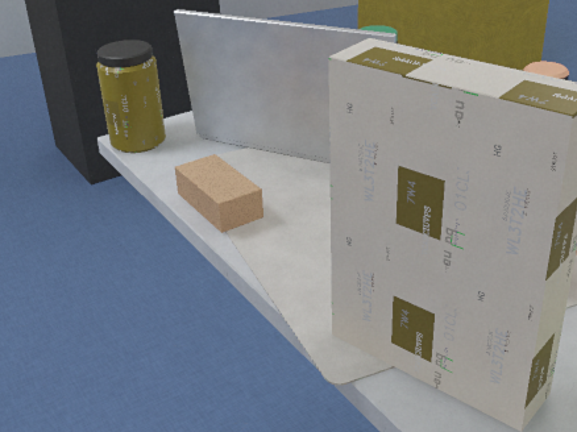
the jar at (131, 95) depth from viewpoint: 102.1 centimeters
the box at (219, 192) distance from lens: 88.1 centimeters
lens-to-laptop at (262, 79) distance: 98.3 centimeters
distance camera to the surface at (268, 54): 95.6 centimeters
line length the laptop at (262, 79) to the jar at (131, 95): 18.5 centimeters
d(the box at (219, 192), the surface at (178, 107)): 192.5 centimeters
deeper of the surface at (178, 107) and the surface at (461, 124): the surface at (178, 107)
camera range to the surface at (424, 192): 57.3 centimeters
